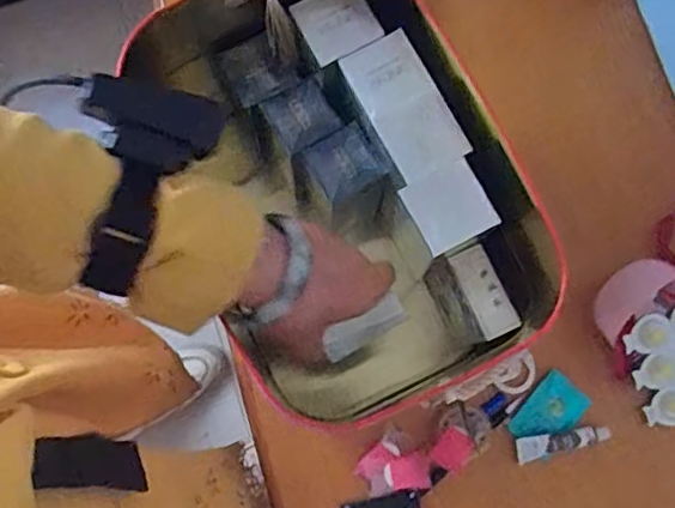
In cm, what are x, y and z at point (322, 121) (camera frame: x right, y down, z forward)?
(-1.1, -10.0, 54.1)

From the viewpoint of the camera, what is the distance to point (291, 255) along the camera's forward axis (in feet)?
1.272

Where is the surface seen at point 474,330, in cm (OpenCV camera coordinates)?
(10.2, 5.7, 53.2)

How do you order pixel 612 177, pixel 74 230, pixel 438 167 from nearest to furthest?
pixel 74 230, pixel 438 167, pixel 612 177

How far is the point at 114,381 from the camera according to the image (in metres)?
0.540

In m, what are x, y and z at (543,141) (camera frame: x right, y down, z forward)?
(0.212, -0.115, 0.732)

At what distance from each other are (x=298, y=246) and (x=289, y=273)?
0.052 ft

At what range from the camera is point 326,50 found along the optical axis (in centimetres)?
50.7

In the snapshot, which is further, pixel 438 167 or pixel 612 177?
pixel 612 177

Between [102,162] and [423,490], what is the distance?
16.42 inches

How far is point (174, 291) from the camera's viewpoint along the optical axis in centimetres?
35.4

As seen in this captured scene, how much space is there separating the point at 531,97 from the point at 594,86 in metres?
0.062

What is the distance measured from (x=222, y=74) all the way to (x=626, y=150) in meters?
0.410

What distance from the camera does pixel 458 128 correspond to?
49.6cm

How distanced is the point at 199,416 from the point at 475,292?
772 millimetres

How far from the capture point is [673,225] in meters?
0.683

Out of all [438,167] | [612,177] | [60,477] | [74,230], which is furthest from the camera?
[612,177]

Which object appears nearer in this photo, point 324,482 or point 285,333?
point 285,333

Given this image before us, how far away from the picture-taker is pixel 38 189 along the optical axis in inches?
12.51

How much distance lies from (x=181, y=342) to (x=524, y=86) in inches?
30.71

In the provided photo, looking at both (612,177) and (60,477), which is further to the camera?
(612,177)

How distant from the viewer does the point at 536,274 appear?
520mm

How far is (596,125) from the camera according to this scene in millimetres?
725
